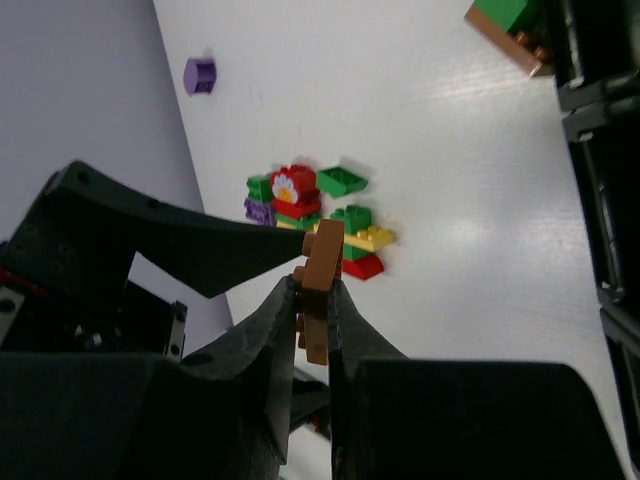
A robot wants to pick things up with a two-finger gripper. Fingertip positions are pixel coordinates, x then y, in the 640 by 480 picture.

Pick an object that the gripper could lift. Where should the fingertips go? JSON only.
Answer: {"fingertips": [[344, 200], [349, 164]]}

